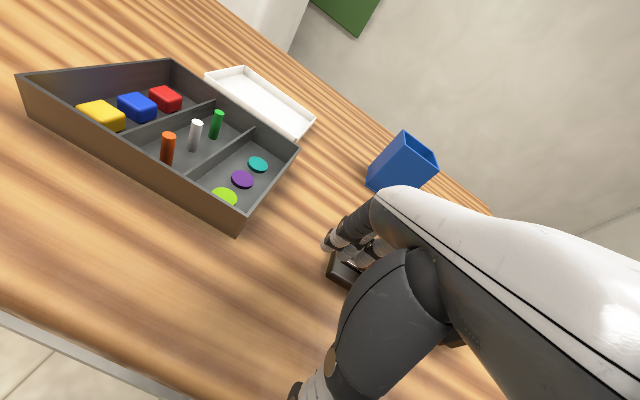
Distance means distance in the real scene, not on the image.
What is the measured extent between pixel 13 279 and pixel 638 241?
12.584 ft

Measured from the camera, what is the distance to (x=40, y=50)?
0.31 meters

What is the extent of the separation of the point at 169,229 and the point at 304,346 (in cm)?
19.9

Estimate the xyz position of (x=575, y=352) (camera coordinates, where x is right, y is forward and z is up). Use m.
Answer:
(0.057, 0.050, -0.034)

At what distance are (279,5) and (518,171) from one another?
268.4cm

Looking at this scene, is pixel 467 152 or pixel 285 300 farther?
pixel 467 152

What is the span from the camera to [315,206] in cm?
40.8

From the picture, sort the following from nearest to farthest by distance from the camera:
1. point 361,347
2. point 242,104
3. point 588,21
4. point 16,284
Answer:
point 361,347
point 16,284
point 242,104
point 588,21

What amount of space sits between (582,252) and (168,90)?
18.12 inches

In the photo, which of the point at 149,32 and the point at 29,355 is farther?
the point at 29,355

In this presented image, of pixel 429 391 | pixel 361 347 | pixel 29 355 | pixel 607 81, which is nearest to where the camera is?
pixel 361 347

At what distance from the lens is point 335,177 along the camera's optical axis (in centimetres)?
50.6

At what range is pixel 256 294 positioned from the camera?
25.7 cm

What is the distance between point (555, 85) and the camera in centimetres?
190.3

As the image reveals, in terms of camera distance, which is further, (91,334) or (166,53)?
(166,53)

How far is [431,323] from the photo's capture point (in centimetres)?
8.8

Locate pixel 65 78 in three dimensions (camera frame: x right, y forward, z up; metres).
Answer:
(-0.288, 0.255, 0.137)

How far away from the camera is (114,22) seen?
438 mm

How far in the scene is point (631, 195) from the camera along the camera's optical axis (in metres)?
2.24

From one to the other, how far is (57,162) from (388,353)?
0.35 m

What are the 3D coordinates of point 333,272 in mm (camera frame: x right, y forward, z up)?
(19, 313, -100)

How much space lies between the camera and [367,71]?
2.18 m

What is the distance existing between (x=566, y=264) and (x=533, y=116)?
9.388 feet
